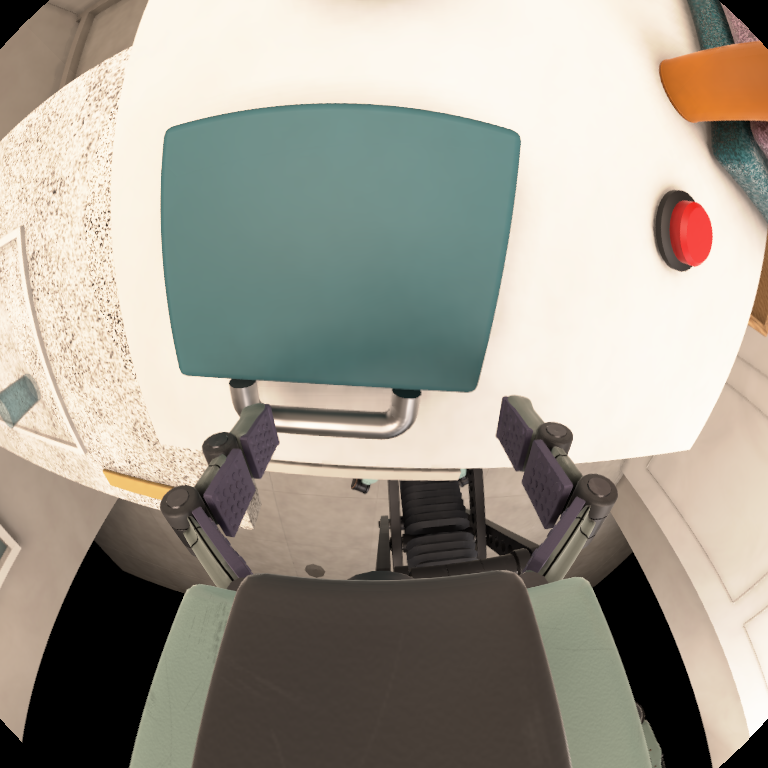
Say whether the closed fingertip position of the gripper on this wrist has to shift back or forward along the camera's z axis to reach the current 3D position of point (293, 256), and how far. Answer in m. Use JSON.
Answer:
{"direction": "back", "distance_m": 0.024}

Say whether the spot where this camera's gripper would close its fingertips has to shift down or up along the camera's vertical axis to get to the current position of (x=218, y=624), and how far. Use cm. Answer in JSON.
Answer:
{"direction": "down", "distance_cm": 2.3}

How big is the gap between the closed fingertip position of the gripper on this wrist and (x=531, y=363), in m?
0.127

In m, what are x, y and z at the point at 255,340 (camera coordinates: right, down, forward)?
(-0.059, -0.020, 0.132)

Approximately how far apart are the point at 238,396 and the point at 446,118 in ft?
0.540

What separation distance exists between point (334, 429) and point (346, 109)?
0.154m

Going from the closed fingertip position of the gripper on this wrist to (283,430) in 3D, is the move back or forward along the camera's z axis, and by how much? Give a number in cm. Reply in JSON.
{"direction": "forward", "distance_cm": 2.5}

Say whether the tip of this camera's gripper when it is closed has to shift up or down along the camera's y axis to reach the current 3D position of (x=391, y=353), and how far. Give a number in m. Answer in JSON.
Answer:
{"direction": "up", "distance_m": 0.031}

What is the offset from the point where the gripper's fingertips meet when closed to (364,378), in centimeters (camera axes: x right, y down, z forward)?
(-1.0, -1.9, 0.5)

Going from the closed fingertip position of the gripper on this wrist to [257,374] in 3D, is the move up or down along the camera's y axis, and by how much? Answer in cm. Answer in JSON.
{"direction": "up", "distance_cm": 2.2}

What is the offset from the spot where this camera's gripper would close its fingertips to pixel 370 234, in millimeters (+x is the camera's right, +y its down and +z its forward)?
(-7, -76, -27)

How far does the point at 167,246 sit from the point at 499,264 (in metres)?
0.150

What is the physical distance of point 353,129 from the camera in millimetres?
89

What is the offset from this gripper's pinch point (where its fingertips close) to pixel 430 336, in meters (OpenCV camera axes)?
(0.020, -0.038, -0.004)

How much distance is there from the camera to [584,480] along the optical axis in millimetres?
79

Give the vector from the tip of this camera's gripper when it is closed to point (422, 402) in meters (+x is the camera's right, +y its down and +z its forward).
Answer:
(0.026, -0.004, 0.077)

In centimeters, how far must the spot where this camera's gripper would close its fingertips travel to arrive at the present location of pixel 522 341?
11.8

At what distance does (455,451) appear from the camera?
0.241 meters

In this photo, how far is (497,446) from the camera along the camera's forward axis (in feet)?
0.792

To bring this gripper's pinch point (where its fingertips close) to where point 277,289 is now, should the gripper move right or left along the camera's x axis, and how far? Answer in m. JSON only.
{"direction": "left", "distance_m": 0.047}
